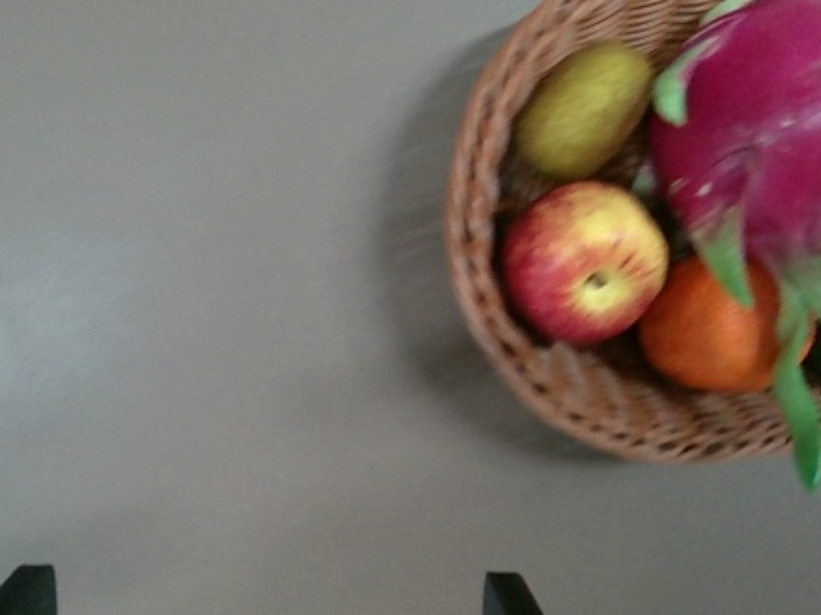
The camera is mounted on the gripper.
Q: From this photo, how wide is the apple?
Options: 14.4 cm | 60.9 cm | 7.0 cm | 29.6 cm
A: 7.0 cm
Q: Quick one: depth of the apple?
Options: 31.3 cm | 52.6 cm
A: 31.3 cm
